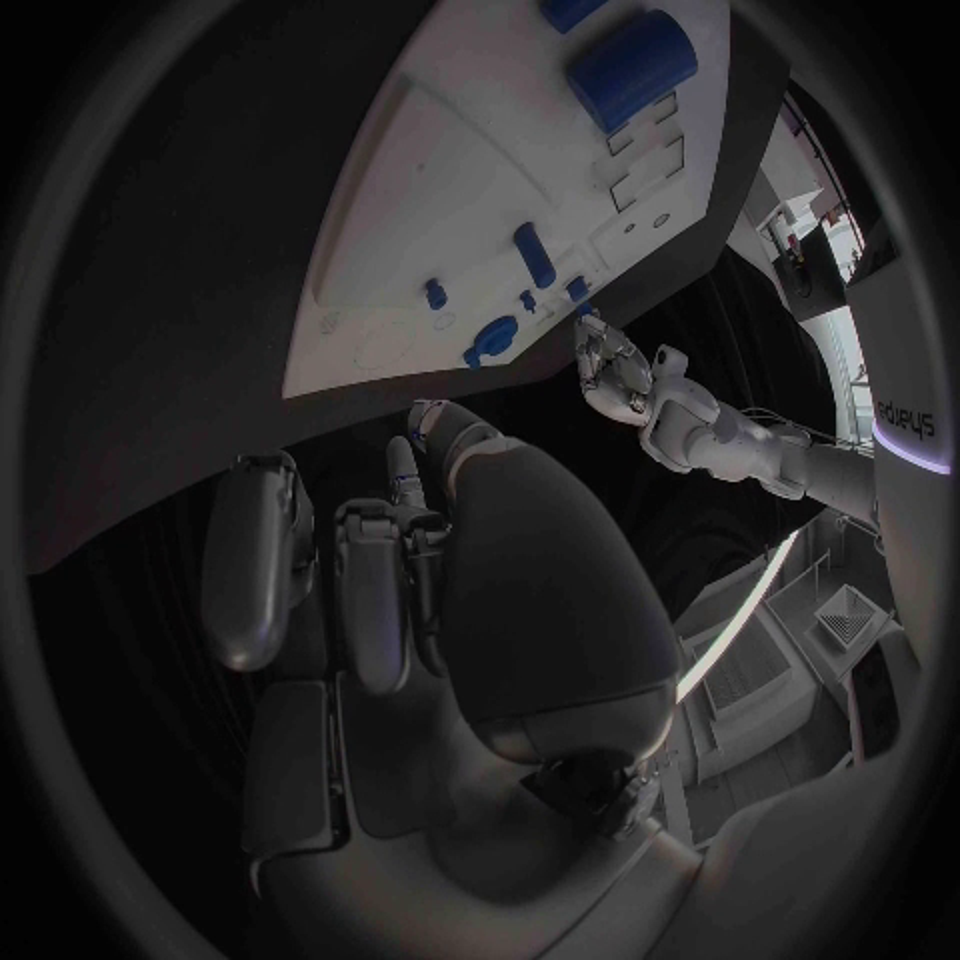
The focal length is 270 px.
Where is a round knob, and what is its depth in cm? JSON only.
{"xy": [493, 335], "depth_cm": 30.0}
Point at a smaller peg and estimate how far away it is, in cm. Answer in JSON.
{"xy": [535, 251], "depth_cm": 15.1}
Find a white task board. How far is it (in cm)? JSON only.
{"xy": [503, 183], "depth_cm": 11.1}
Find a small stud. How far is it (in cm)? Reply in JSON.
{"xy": [435, 295], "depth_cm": 16.0}
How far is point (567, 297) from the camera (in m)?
0.309
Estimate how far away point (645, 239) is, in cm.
23.2
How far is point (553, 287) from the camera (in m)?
0.270
